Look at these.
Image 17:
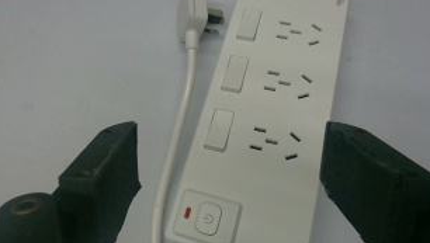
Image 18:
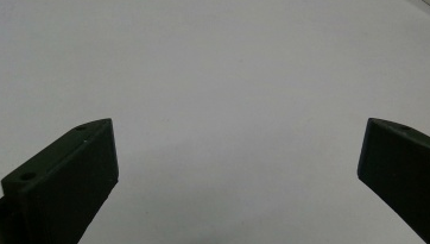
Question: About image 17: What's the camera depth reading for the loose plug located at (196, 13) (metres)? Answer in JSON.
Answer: {"value_m": 0.234}

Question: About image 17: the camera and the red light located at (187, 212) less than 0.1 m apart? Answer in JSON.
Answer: {"value": false}

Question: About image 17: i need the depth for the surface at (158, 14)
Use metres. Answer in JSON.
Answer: {"value_m": 0.279}

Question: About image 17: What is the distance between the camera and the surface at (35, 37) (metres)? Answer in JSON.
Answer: {"value_m": 0.282}

